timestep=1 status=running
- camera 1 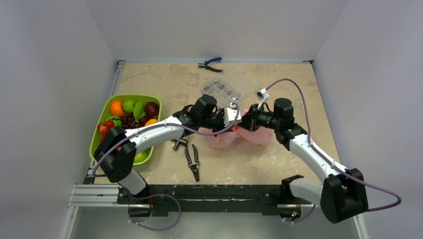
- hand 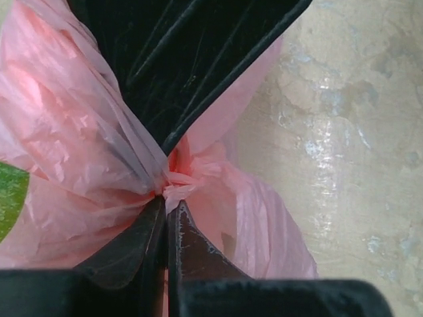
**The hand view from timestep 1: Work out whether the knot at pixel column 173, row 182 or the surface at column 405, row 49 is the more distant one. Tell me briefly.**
The surface at column 405, row 49 is more distant.

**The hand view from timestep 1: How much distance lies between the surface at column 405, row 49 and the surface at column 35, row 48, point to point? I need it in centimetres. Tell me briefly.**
Just about 30.4 cm.

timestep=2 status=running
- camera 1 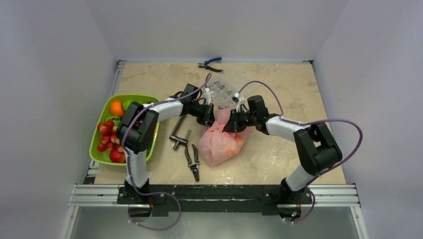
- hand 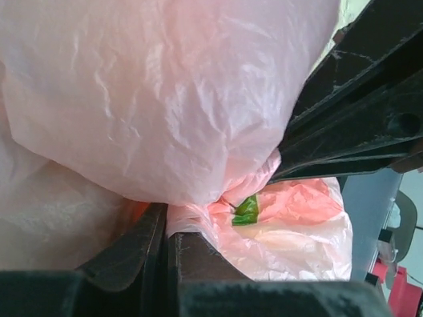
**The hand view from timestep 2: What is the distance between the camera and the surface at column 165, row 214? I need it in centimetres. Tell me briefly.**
I'd estimate 11.9 cm.

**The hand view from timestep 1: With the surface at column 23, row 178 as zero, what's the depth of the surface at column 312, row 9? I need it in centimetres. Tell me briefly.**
I'd say 20.0 cm.

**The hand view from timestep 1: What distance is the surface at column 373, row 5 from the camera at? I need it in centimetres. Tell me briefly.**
It's roughly 30.8 cm from the lens.

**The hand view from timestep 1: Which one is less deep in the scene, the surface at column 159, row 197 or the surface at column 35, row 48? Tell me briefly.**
The surface at column 35, row 48 is the nearer one.

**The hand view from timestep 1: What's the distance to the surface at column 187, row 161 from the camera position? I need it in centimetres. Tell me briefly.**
About 15.2 cm.

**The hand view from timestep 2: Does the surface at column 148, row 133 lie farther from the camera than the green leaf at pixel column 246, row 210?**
No.

